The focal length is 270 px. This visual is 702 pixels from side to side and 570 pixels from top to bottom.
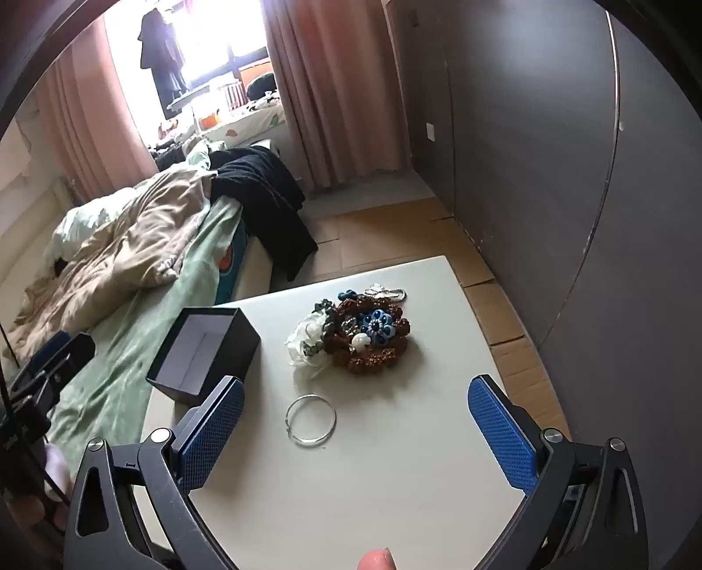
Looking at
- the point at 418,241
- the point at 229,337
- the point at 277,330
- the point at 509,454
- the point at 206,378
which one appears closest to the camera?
the point at 509,454

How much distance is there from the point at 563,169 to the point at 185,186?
1.03 m

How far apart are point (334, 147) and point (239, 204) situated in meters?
0.91

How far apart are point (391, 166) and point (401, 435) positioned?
165.9cm

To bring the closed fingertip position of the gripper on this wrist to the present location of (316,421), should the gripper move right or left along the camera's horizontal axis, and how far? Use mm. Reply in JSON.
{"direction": "left", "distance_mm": 39}

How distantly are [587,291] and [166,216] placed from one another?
1073 millimetres

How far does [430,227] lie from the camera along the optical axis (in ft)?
3.83

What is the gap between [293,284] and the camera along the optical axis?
108.2 cm

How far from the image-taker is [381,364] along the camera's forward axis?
257mm

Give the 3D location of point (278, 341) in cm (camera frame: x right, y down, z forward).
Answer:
(-9.4, 4.9, 32.1)

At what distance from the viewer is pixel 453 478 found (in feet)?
0.59

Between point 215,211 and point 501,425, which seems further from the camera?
point 215,211

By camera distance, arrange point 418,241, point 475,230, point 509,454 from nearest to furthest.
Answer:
point 509,454 → point 475,230 → point 418,241

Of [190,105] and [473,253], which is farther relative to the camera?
[190,105]

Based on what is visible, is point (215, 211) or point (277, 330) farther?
point (215, 211)

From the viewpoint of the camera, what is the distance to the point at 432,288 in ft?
1.06

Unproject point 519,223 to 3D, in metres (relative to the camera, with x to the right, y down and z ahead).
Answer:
(0.467, -0.222, 0.643)

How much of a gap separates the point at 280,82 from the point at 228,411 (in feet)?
5.25

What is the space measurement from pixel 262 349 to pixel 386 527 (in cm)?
24.5

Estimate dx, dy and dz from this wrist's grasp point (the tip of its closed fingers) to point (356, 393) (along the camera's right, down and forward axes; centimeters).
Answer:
(0.1, 5.4, 12.7)

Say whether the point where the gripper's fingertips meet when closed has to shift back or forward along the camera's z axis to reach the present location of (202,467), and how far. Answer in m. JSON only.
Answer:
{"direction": "back", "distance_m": 0.065}

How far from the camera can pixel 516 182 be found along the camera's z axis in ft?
1.96

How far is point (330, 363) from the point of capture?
0.28 meters

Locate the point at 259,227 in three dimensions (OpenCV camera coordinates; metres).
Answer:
(-0.343, -0.263, 0.897)

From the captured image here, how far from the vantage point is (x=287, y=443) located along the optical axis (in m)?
0.23

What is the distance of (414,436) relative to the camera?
0.700 feet

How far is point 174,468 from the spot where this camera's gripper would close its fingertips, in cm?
9.3
